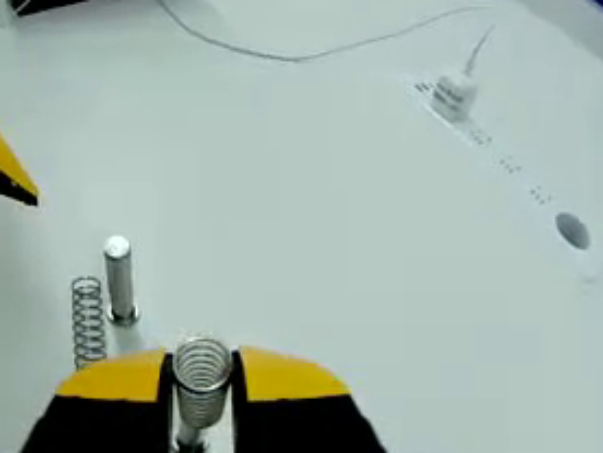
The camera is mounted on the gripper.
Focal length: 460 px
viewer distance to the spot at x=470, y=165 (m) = 0.384
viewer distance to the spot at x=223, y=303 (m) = 0.246
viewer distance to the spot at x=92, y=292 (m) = 0.219
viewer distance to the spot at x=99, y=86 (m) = 0.346
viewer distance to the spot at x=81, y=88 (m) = 0.339
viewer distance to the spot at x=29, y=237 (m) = 0.237
